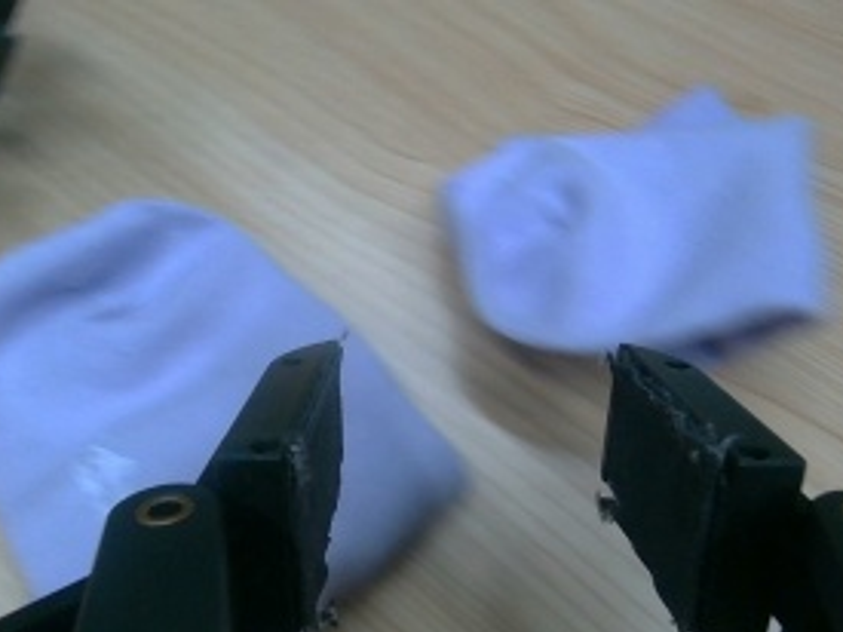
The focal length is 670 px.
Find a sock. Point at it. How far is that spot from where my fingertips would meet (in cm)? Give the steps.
Where the fingertips would meet: at (462, 406), depth ≈ 11.2 cm
Sock: at (639, 237), depth ≈ 16.2 cm
Ahead = object depth - fingertip depth = 16.2 - 11.2 = 5.0 cm
Right of the fingertips ≈ 4.7 cm
Down from the fingertips ≈ -3.8 cm
Total distance = √(ahead² + right² + down²) = √(5.0² + 4.7² + (-3.8)²) = 7.8 cm
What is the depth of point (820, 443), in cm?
16.0
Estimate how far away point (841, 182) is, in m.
0.201
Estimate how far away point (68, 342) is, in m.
0.162
